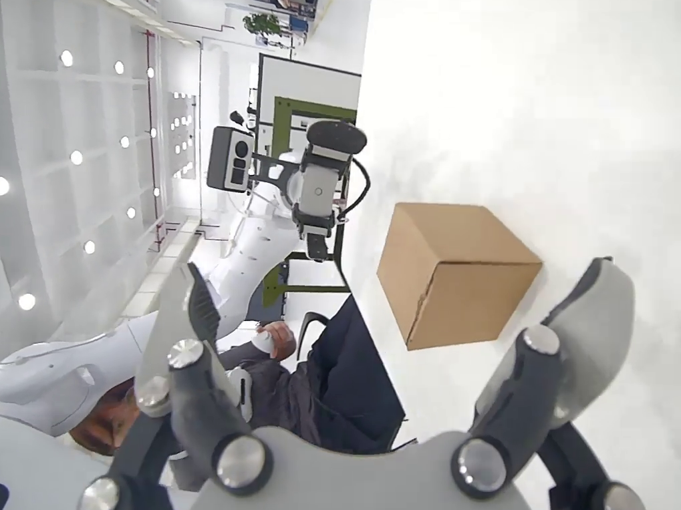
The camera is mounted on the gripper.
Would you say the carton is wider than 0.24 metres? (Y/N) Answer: N
